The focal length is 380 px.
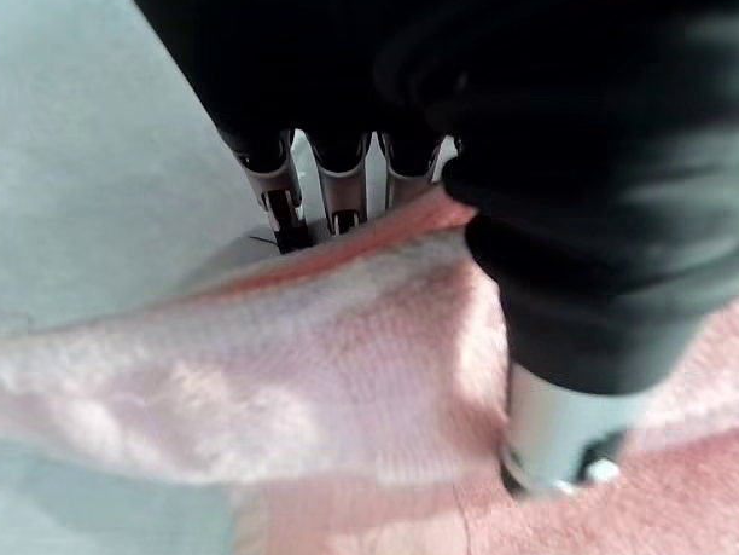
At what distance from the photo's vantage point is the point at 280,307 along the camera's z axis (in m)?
0.126

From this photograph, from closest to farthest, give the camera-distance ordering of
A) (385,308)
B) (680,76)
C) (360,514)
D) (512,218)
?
(680,76) → (512,218) → (385,308) → (360,514)

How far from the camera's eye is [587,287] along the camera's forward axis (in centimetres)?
5.9

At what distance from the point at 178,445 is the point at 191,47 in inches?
5.41

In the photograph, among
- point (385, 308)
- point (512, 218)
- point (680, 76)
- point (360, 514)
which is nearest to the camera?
point (680, 76)

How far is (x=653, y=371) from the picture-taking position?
0.067 meters

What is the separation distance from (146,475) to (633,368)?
0.592 ft

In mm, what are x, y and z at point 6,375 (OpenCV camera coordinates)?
(-138, 37, 144)

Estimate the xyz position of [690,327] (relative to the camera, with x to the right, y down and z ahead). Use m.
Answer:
(0.053, 0.008, 0.060)

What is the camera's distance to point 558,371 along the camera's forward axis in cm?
7.3

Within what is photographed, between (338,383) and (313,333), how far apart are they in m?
0.021

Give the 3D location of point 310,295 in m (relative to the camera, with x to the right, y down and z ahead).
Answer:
(-0.020, 0.006, 0.124)

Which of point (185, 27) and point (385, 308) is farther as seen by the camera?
point (385, 308)

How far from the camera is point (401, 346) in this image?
126 millimetres

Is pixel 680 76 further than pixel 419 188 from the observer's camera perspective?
No

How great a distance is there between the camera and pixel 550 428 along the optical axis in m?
0.084

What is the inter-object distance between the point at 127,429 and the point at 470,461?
0.133 metres

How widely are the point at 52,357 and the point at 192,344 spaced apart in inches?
2.17

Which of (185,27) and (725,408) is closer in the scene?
(185,27)

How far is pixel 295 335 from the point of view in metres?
0.129

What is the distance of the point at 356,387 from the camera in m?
0.131

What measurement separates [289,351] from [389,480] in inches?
2.57

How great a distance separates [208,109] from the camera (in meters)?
0.087
